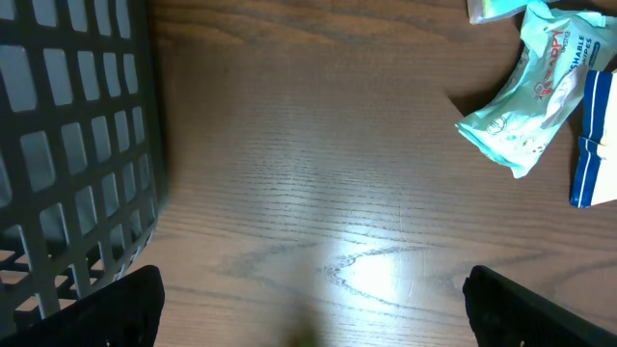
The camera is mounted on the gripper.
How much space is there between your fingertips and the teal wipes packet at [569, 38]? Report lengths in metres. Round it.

0.23 m

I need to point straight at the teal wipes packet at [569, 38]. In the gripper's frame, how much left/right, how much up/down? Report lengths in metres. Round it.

right: 0.16 m, up: 0.06 m

